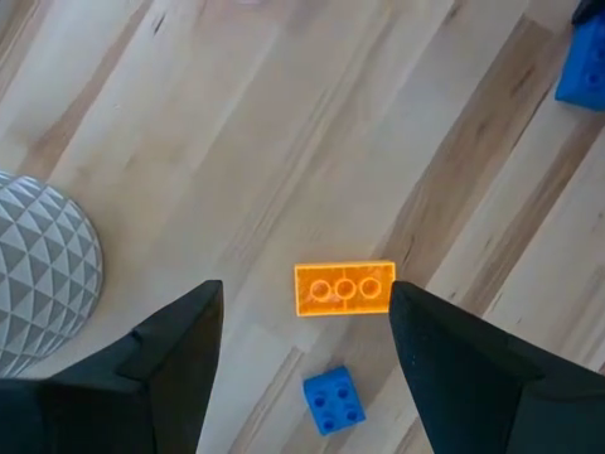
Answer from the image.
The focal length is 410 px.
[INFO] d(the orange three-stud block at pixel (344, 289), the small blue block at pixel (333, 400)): 73 millimetres
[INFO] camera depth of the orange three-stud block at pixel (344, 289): 261 millimetres
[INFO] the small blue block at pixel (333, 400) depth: 264 millimetres
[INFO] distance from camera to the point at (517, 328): 285 millimetres
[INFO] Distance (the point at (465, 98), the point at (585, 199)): 106 millimetres
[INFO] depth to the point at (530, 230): 284 millimetres
